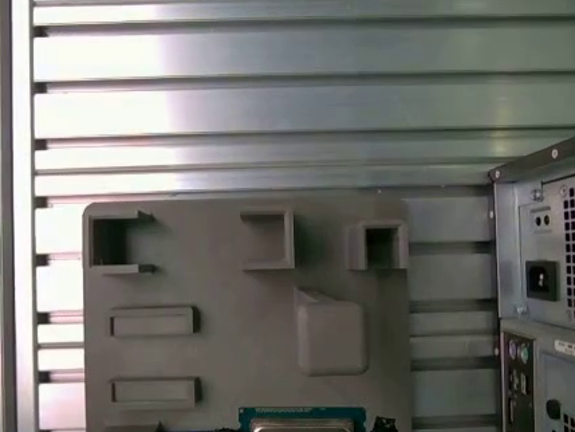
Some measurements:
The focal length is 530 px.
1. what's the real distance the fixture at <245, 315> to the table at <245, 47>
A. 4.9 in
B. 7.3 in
B
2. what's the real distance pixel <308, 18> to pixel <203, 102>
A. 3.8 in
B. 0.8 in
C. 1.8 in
A
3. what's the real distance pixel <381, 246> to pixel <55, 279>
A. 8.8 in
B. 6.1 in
A
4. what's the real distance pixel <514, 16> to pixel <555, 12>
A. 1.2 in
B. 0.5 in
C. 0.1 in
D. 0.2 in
A
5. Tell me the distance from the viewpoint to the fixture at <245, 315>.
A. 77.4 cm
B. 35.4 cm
B
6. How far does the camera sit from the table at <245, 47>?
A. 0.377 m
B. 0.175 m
A
